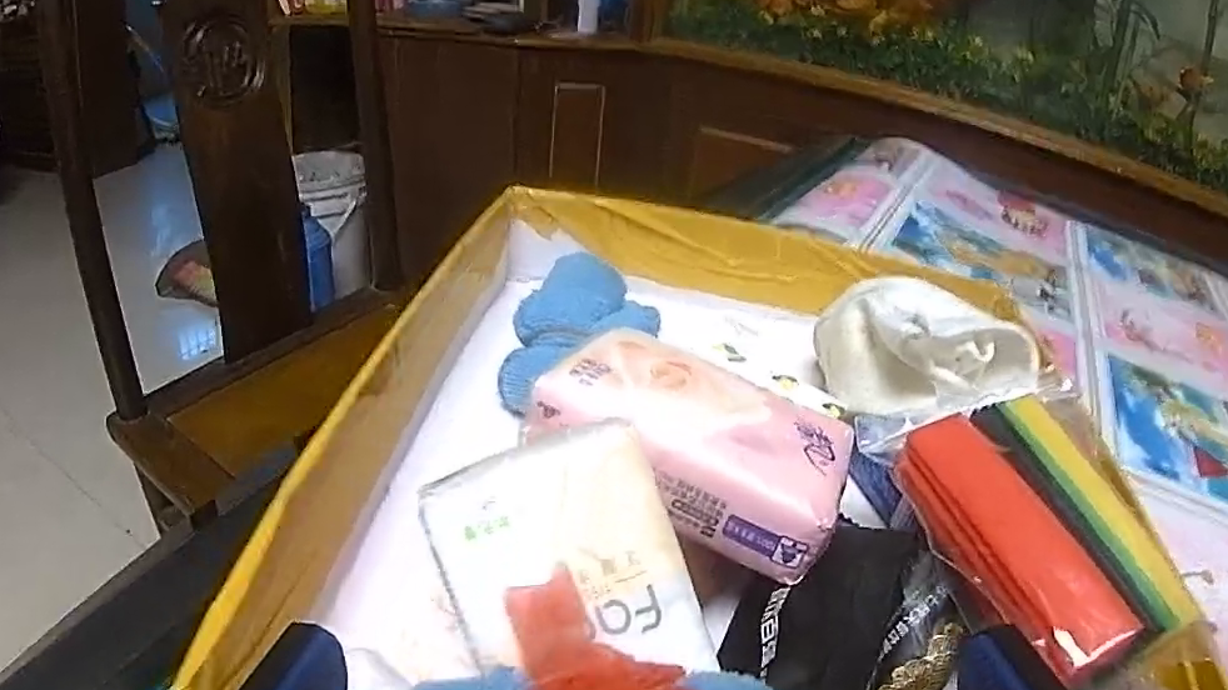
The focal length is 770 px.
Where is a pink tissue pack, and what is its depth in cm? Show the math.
Location: (749, 465)
Edges: (540, 378), (837, 514)
Size in pixels = √((837 − 540)² + (514 − 378)²) = 327 px
Actual size ≈ 7.5 cm
Distance from the camera = focal length × actual size / size in pixels = 770 × 7.5 / 327 = 17.7 cm
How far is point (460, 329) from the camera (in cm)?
28.2
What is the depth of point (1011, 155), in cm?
121.7
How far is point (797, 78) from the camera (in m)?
1.315
